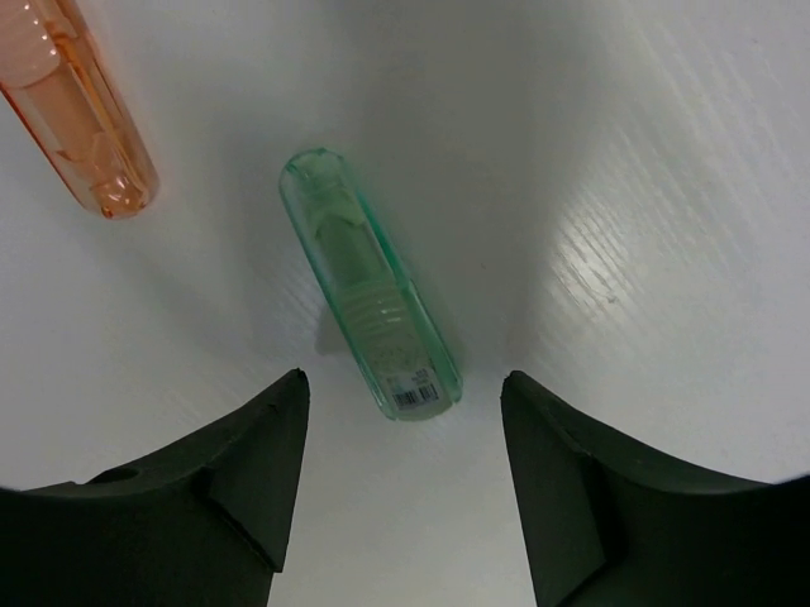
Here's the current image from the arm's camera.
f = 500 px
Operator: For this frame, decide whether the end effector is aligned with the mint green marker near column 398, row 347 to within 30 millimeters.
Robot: Yes.
